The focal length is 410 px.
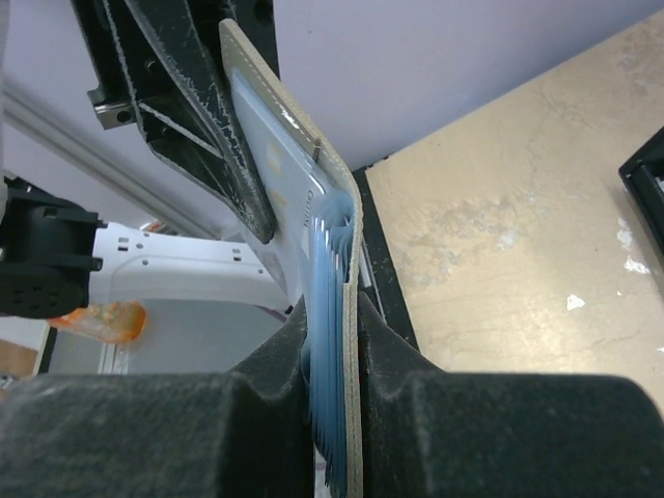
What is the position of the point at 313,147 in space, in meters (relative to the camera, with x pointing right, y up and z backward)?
(-0.007, 0.029, -0.112)

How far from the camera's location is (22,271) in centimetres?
30.6

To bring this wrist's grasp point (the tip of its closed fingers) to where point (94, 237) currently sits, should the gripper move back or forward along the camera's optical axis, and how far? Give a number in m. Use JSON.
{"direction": "forward", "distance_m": 0.215}

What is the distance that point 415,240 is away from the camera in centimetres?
57.6

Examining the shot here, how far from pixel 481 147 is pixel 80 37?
21.36 inches

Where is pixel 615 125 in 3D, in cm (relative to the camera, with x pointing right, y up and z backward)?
(34.7, 16.2, -50.3)

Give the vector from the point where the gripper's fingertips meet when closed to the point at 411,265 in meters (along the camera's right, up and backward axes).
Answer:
(0.101, 0.001, -0.411)

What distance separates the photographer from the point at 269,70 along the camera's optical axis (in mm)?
119

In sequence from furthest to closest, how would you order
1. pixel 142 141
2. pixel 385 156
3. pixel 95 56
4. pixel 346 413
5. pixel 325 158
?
pixel 385 156 > pixel 142 141 > pixel 95 56 > pixel 325 158 > pixel 346 413

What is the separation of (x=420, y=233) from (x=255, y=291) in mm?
262

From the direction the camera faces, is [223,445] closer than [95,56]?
Yes

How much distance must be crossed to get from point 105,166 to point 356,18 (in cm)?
42.8

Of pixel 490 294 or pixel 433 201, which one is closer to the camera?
pixel 490 294

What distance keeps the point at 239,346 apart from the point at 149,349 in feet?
0.74

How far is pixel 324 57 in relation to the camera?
22.36 inches

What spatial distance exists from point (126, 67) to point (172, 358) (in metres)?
0.65

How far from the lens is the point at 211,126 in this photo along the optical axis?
14.3 centimetres

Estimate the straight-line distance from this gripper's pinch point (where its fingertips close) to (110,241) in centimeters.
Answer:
29.4

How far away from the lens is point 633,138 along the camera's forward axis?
48.4 centimetres

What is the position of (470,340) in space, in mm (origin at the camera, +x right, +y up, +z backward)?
(153, -101, -474)

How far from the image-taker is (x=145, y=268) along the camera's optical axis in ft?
1.20

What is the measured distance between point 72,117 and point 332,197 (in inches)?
24.40

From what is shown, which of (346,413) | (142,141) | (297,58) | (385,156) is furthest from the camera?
(385,156)

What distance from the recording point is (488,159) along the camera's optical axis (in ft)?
1.89

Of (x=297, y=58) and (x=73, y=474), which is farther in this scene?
(x=297, y=58)

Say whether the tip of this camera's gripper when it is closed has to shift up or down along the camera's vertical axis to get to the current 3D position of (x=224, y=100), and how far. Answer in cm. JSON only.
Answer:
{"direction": "up", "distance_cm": 7.1}

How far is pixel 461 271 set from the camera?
52.0 centimetres
